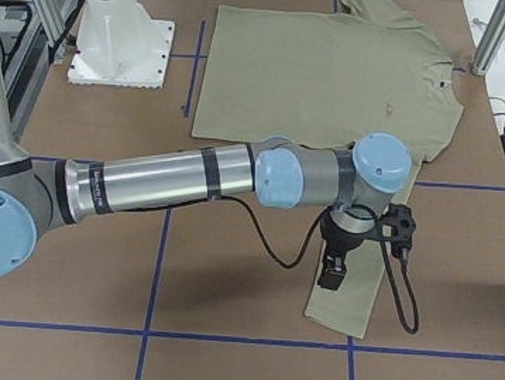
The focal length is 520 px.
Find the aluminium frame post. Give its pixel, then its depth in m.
(480, 57), 1.383 m
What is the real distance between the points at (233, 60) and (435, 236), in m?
0.73
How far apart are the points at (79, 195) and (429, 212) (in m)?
0.79
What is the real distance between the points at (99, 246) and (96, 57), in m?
0.59
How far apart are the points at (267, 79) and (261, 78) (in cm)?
1.6
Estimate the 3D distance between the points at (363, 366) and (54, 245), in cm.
68.9
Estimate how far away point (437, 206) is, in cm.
119.7
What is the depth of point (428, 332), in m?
1.02
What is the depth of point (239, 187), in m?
0.78
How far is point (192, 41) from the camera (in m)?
1.52
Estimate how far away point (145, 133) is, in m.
1.31
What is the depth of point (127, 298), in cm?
106.3
